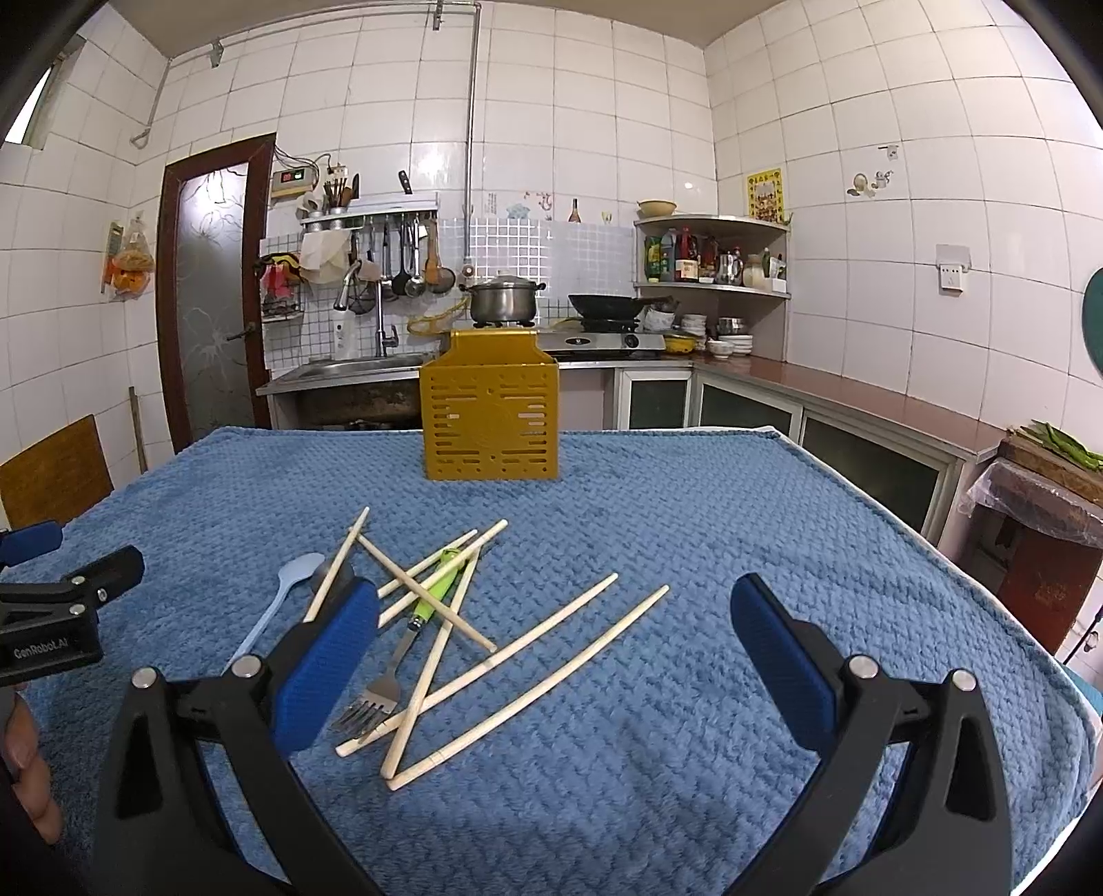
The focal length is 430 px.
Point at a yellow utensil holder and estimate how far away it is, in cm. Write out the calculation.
Position in the image: (491, 411)
Edge pixels: (420, 405), (557, 402)
Apparent span = sqrt((557 - 420)^2 + (405 - 402)^2) = 137 px
True span ≈ 14.8 cm
Depth = focal length * true span / apparent span = 430 * 14.8 / 137 = 46.5 cm
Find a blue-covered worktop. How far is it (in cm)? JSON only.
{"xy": [690, 524], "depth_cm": 37.6}
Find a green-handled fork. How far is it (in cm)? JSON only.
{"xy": [406, 637], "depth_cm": 23.3}
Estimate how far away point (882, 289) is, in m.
1.121
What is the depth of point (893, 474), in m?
0.762
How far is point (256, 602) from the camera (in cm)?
24.5
